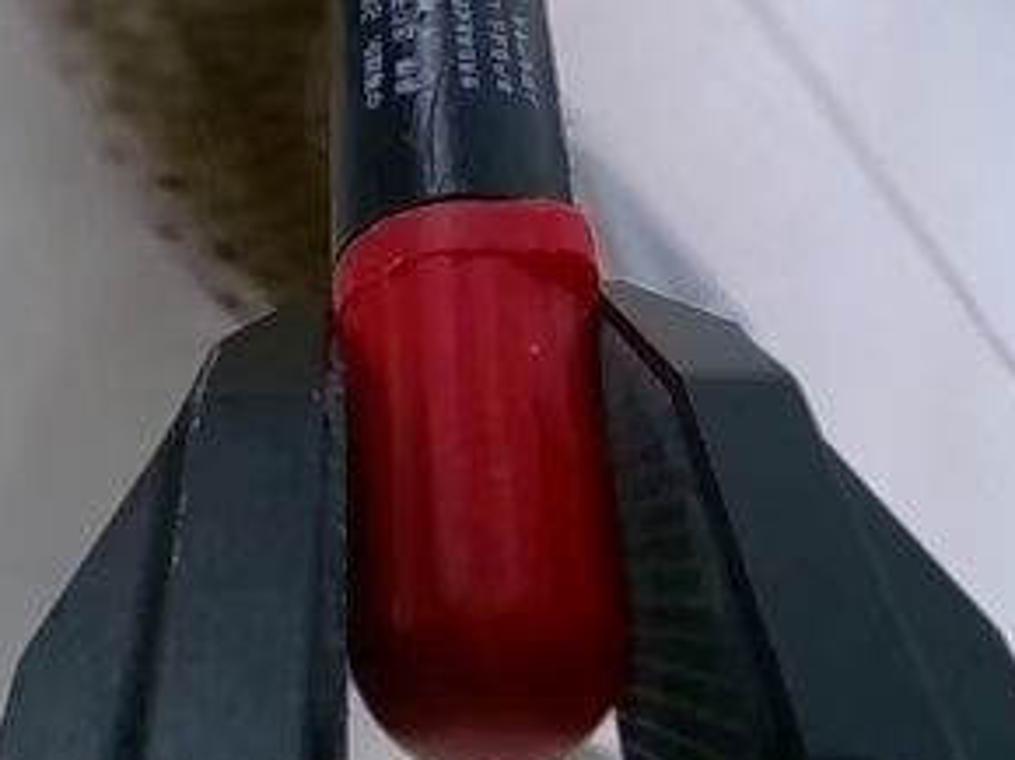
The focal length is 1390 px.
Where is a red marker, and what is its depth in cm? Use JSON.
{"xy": [481, 537], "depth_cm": 8.2}
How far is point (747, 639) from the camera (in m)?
0.065
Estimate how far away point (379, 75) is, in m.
0.108
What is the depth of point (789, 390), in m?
0.080
